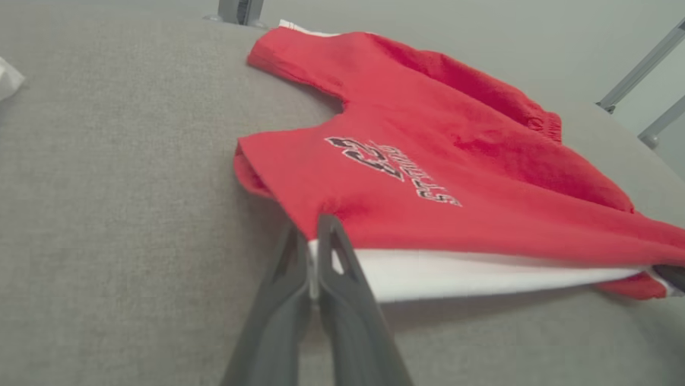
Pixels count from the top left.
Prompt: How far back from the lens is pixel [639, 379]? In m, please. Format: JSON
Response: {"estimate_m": 0.242}

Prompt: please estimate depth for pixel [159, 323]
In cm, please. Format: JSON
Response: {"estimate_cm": 15.0}

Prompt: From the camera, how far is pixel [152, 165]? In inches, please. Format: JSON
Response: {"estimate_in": 7.8}

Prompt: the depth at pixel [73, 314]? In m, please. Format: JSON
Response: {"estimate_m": 0.140}

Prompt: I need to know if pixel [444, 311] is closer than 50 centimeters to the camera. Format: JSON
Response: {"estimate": true}

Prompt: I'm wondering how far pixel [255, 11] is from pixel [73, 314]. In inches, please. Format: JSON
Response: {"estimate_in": 24.2}

